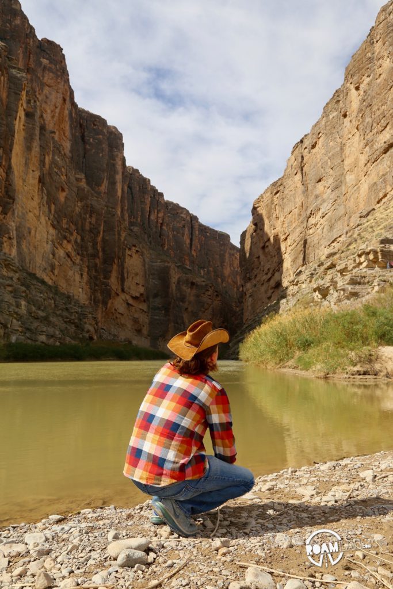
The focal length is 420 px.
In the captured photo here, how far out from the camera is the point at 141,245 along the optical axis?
6312 centimetres

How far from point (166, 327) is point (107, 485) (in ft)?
190

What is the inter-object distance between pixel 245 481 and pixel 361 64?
37125 mm

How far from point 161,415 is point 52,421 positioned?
3.91 m

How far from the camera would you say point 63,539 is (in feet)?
7.92

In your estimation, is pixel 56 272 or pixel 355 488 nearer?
pixel 355 488

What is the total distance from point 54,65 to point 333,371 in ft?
165

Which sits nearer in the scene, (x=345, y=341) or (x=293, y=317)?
(x=345, y=341)

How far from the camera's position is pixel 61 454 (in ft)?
14.6

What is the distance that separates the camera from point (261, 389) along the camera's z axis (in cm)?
1048

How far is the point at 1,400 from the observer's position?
7.73 metres

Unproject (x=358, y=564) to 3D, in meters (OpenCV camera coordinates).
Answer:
(0.80, 1.34, 2.08)

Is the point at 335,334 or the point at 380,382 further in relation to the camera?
the point at 335,334

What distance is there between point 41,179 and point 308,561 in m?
38.8

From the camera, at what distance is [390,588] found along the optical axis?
6.04 feet

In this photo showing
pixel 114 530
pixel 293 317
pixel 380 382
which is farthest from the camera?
pixel 293 317

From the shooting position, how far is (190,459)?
2.60m

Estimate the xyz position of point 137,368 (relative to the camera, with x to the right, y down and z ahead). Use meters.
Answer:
(-2.68, 3.36, 19.00)

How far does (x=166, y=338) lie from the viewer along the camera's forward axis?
6122 centimetres

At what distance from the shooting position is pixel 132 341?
176ft

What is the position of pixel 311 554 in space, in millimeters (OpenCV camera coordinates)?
(606, 1371, 2217)

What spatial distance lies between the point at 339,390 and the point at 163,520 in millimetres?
7911

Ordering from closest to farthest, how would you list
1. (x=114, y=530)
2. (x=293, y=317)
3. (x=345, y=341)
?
(x=114, y=530) → (x=345, y=341) → (x=293, y=317)
